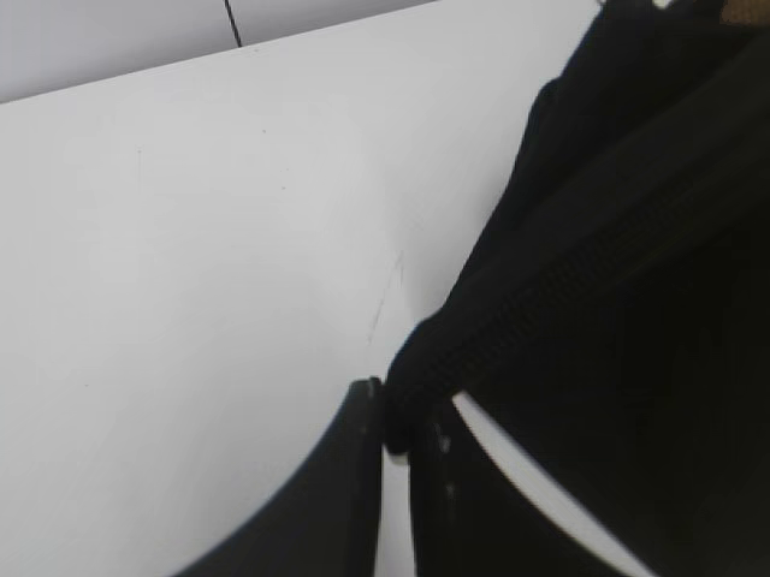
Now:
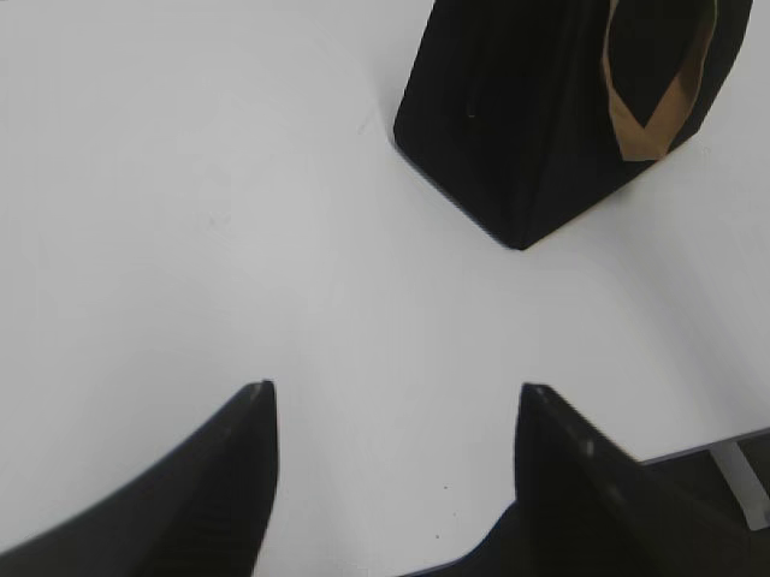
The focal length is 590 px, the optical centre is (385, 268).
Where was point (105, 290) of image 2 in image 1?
out of view
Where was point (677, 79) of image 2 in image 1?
out of view
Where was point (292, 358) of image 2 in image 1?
out of view
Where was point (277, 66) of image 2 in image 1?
[226, 213]
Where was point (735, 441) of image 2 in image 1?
out of view
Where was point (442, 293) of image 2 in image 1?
out of view
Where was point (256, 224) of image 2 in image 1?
out of view
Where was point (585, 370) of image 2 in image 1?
out of view
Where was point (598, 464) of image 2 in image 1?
on the gripper
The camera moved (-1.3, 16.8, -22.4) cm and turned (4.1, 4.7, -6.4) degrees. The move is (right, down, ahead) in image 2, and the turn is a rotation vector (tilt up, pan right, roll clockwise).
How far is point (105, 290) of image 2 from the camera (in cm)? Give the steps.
Same point in image 1: out of view, so can't triangulate
Estimated depth: about 39.5 cm
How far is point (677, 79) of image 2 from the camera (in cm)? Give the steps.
Same point in image 1: out of view, so can't triangulate
Estimated depth: about 41.3 cm
